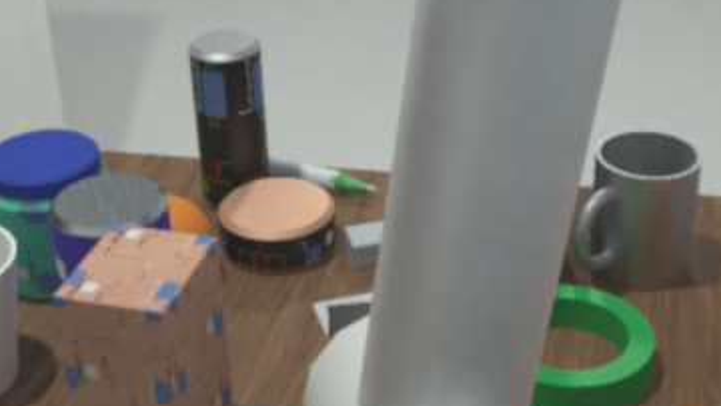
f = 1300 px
Which lies at a shorter distance from the camera: the can at pixel (277, 225) or the box at pixel (147, 357)?
The box.
I'd like the distance from the camera to the mug at pixel (639, 211).
About 86.4cm.
Point (23, 265) — depth?
About 88.7cm.
From where this photo was taken, how far away is point (243, 231)?
About 91.6cm.
For point (177, 169) and point (521, 71), which is farther from the camera?
Point (177, 169).
What's the camera's distance to point (633, 149)?
About 91.5cm.
Camera-to-point (447, 275) range?
About 51.8cm.
